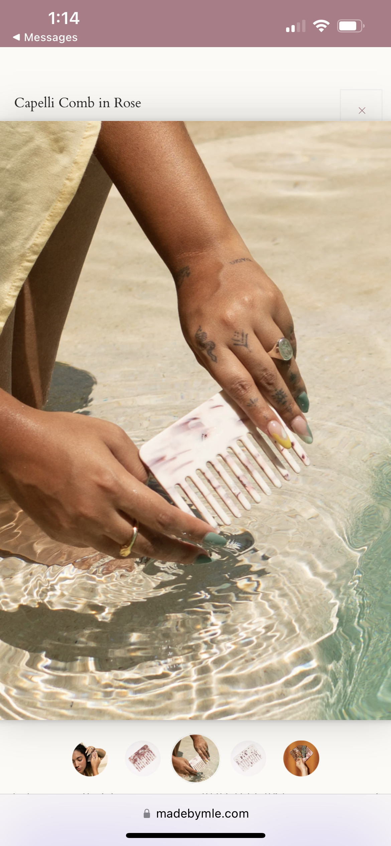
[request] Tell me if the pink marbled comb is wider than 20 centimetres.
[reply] no
